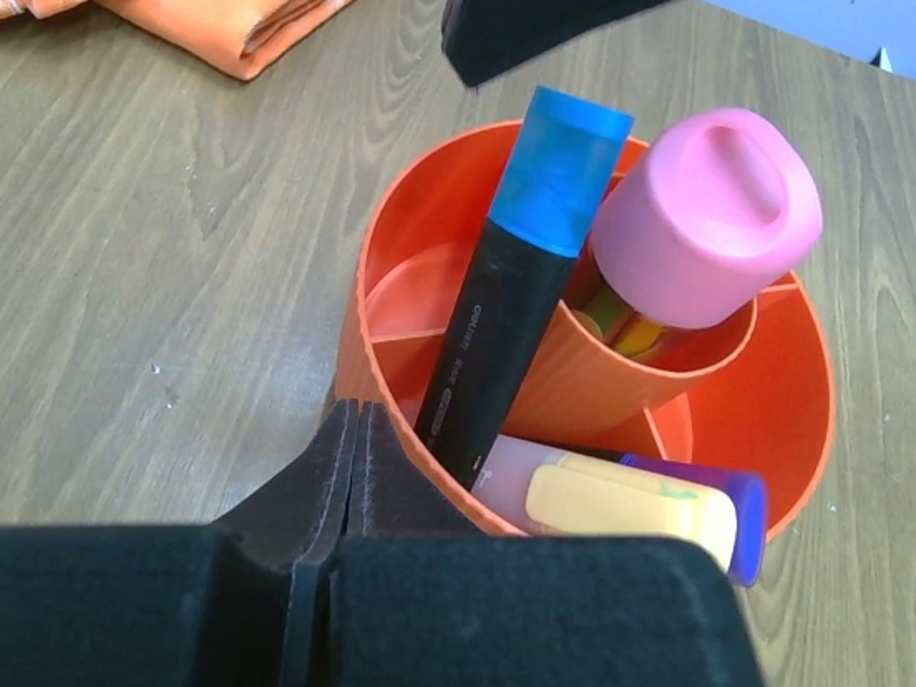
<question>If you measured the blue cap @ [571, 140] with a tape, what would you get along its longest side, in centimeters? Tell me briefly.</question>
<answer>End to end, the blue cap @ [571, 140] spans about 3.2 cm.</answer>
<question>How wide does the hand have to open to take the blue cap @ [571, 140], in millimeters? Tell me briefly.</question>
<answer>From the image, the width of the blue cap @ [571, 140] is estimated at 23 mm.</answer>
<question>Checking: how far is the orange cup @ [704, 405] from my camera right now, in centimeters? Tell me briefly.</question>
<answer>Looking through the camera, the orange cup @ [704, 405] is about 25.3 cm away.</answer>
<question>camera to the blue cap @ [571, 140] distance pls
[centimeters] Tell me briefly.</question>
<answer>The camera sees the blue cap @ [571, 140] at a depth of 14.2 cm.</answer>
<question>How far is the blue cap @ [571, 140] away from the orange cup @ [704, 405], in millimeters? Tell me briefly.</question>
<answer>Measured in 3D, the distance from the blue cap @ [571, 140] to the orange cup @ [704, 405] is 156 mm.</answer>
